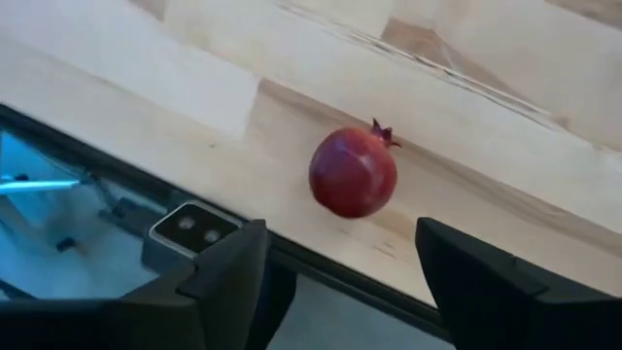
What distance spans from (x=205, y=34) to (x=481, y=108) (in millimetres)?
166

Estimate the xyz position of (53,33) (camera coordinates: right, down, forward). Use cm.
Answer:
(-17.8, -9.6, 21.0)

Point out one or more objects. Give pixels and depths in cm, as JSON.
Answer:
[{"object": "pomegranate", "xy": [354, 174], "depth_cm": 15.5}]

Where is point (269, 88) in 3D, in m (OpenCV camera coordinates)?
(-0.029, -0.053, 0.191)

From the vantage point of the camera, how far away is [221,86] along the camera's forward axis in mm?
197

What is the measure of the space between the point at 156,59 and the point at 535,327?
0.744 feet

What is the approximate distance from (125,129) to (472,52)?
0.742 ft

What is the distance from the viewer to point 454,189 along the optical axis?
18.7 cm

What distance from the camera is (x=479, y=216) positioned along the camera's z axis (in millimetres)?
189

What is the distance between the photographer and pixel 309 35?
178 mm

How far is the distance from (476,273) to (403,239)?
133 millimetres

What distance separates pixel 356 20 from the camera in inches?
6.73

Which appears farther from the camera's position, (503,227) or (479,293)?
(503,227)

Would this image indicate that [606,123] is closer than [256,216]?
Yes

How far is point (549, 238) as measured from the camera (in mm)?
185

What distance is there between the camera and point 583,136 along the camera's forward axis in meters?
0.165

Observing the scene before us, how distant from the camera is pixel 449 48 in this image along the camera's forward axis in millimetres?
166

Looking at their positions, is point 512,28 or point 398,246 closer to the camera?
point 512,28
